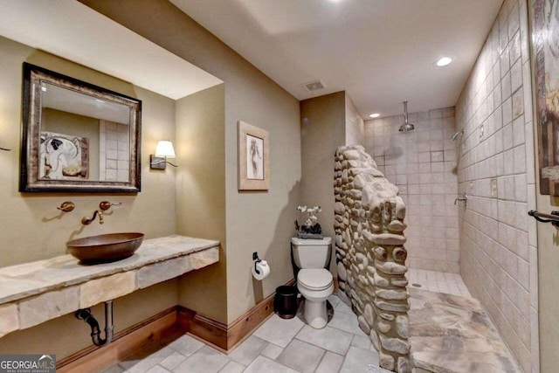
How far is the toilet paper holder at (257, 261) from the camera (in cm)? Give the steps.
Opposite edges: (256, 251), (258, 274)
True span ~ 22.9 cm
Span in the image = sqrt((258 - 256)**2 + (274 - 251)**2) = 23 px
Focal length ~ 230 px
Depth = focal length * true span / span in the image = 230 * 22.9 / 23 = 229.0 cm
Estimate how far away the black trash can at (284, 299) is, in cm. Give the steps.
Opposite edges: (286, 284), (286, 319)
True span ~ 36.5 cm
Span in the image = 319 - 284 = 35 px
Depth = focal length * true span / span in the image = 230 * 36.5 / 35 = 239.9 cm
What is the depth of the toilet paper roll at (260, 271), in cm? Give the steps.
Opposite edges: (260, 259), (260, 280)
True span ~ 19.5 cm
Span in the image = 280 - 259 = 21 px
Depth = focal length * true span / span in the image = 230 * 19.5 / 21 = 213.6 cm
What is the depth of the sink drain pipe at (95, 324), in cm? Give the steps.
Opposite edges: (105, 301), (105, 345)
True span ~ 28.8 cm
Span in the image = 345 - 301 = 44 px
Depth = focal length * true span / span in the image = 230 * 28.8 / 44 = 150.5 cm
